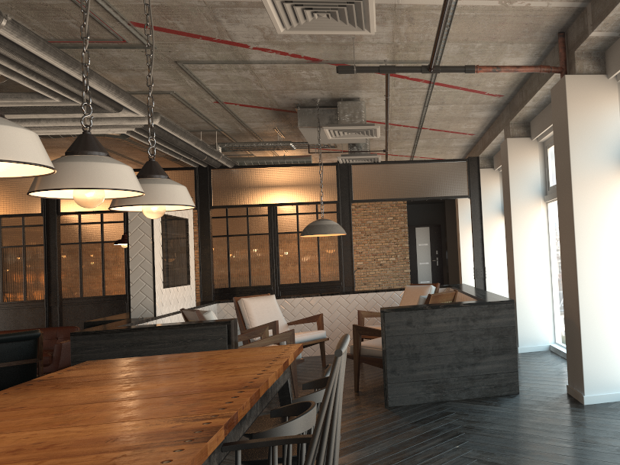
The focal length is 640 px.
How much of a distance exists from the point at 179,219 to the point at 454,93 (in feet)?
11.0

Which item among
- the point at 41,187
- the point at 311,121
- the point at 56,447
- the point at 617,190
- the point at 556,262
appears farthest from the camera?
the point at 311,121

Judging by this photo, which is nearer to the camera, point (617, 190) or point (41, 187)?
point (41, 187)

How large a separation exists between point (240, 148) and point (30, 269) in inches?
160

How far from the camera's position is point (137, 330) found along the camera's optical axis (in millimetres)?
5700

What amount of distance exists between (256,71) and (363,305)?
3754mm

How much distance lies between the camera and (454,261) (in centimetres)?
1579

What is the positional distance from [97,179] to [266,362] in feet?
4.05

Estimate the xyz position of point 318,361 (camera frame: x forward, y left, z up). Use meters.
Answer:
(8.44, -0.14, -1.64)

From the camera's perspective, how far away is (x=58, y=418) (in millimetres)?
2468

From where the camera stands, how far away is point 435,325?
214 inches

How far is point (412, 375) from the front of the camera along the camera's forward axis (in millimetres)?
5431

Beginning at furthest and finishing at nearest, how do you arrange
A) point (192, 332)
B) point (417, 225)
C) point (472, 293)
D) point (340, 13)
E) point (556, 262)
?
1. point (417, 225)
2. point (556, 262)
3. point (472, 293)
4. point (192, 332)
5. point (340, 13)

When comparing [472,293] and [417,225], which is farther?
[417,225]

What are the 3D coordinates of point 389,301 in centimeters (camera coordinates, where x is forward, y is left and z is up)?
(889, -108, -95)

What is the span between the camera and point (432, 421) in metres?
4.78

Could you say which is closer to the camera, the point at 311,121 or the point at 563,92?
the point at 563,92

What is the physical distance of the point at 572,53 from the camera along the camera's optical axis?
193 inches

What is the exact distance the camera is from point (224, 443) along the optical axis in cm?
216

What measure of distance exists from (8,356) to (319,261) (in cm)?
487

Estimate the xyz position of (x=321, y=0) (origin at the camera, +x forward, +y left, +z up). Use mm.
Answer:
(3661, -63, 1292)

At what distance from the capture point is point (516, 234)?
7.50 meters

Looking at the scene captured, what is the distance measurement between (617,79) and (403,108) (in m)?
3.42
